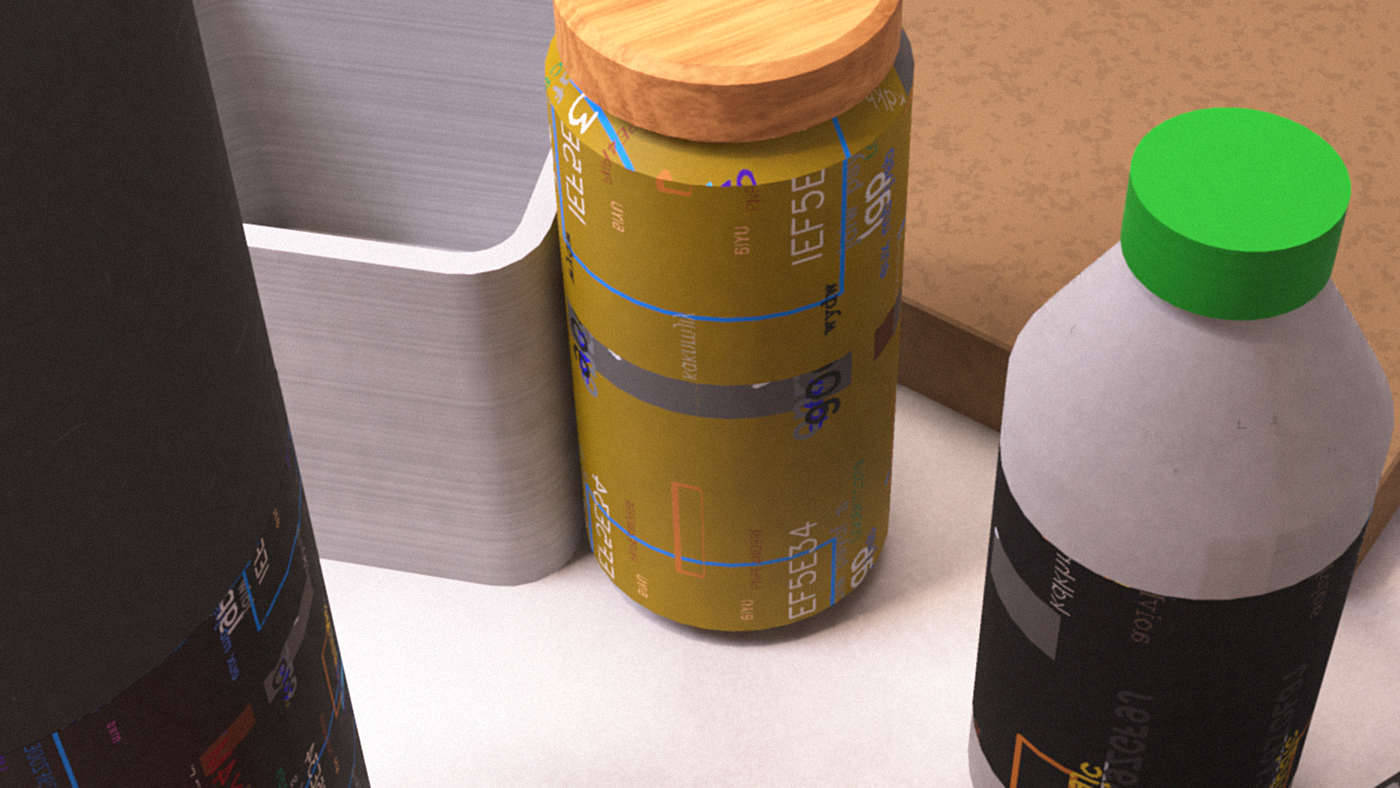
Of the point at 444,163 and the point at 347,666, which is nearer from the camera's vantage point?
the point at 347,666

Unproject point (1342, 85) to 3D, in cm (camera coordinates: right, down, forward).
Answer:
(14.2, -6.8, 51.3)

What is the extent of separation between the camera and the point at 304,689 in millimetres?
285

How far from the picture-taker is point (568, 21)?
0.356 metres

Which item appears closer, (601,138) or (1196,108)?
(601,138)

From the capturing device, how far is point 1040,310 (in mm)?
360

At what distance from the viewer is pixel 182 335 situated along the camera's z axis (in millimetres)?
232

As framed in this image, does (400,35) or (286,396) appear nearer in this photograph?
(286,396)

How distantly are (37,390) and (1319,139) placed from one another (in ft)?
0.616

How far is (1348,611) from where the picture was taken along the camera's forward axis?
17.55 inches

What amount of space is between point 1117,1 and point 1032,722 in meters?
0.215

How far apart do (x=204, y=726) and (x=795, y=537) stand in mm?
175

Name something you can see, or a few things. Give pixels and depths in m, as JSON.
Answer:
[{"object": "bottle", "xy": [1182, 478], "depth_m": 0.330}]

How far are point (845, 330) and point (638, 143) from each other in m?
0.053

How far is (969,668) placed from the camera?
439 millimetres

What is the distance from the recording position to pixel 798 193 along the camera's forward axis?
1.183ft

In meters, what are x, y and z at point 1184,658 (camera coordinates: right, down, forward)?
(0.074, 0.040, 0.353)

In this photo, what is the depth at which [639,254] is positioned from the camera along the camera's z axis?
37.3 centimetres
